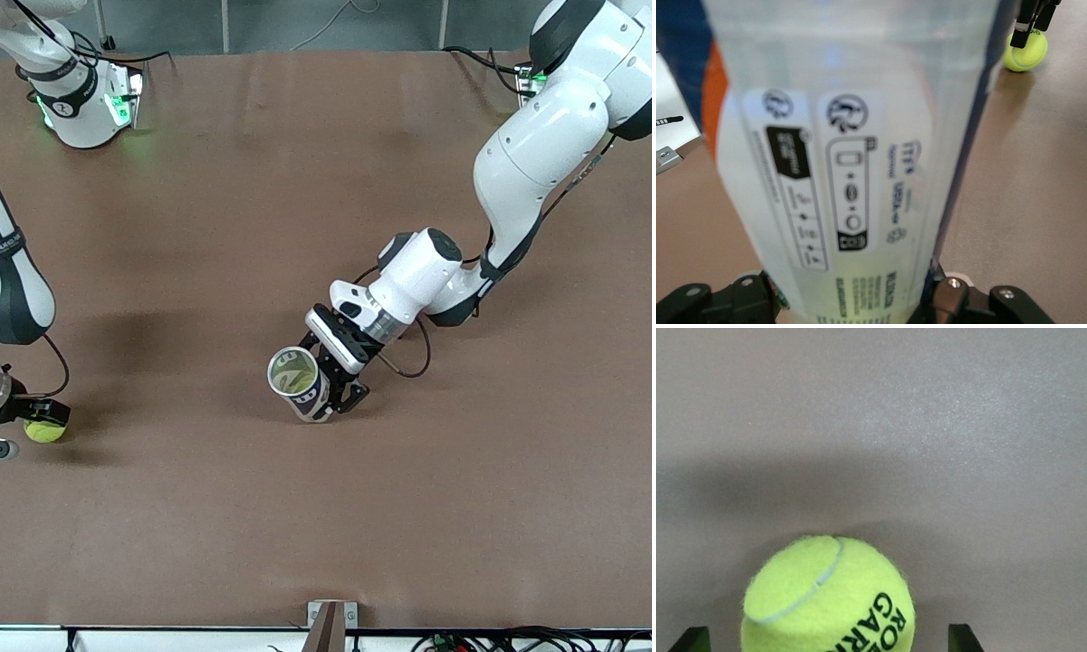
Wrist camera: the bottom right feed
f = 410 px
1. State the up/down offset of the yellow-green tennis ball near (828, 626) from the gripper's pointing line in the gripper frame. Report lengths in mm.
up by 17 millimetres
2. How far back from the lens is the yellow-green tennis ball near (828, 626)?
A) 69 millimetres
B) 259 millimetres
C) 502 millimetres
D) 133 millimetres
D)
